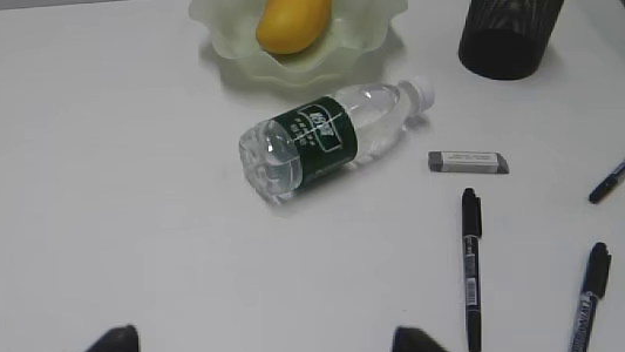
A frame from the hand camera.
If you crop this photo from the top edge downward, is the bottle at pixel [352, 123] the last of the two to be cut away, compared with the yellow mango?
Yes
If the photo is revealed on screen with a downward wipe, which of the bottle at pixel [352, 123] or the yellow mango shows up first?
The yellow mango
